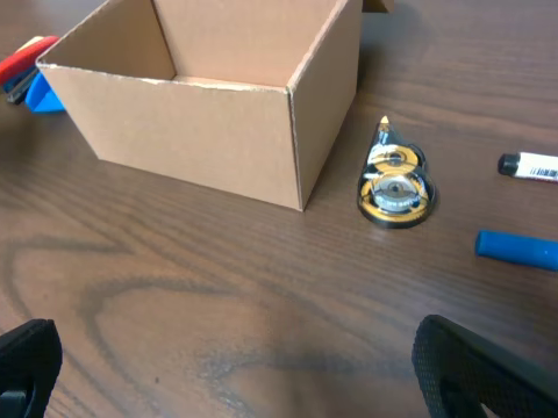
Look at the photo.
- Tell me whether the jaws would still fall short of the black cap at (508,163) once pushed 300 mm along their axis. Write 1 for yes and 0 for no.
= 0
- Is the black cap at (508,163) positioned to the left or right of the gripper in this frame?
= right
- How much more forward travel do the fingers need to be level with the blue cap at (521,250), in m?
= 0.103
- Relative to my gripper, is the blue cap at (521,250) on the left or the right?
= right
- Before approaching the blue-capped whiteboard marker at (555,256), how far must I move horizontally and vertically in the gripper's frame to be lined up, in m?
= 0.169 right, then 0.033 down
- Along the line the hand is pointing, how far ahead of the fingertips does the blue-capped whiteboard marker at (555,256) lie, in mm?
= 97
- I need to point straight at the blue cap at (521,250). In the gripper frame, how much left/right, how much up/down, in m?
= 0.155 right, then 0.033 down
